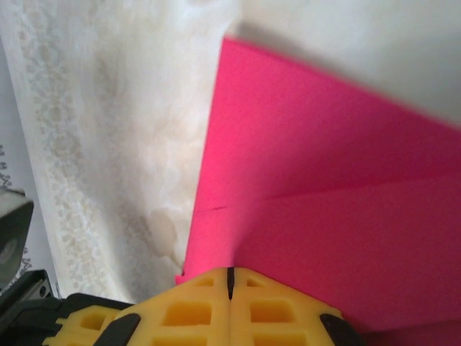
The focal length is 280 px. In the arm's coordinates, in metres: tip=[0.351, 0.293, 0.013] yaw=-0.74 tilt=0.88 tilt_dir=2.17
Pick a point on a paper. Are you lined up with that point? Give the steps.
Paper: pixel (325, 180)
Where the gripper would land if lowered vertically: (238, 279)
Offset right in the picture ≈ 0.030 m
Offset up in the picture ≈ 0.042 m
Picture right, in the arm's axes = (cos(yaw), sin(yaw)) = (cos(-0.74), sin(-0.74)) = (0.738, -0.674)
Picture up, in the arm's axes = (-sin(yaw), cos(yaw)) = (0.674, 0.738)
Move = offset right * picture right + offset up * picture up = 0.030 * (0.738, -0.674) + 0.042 * (0.674, 0.738) = (0.050, 0.011) m
Goal = tip + move = (0.351, 0.293) + (0.050, 0.011) = (0.401, 0.304) m
Length of the move = sqrt(0.050^2 + 0.011^2) = 0.051 m
Lined up (within 0.02 m)? 0.051 >= 0.02, so no
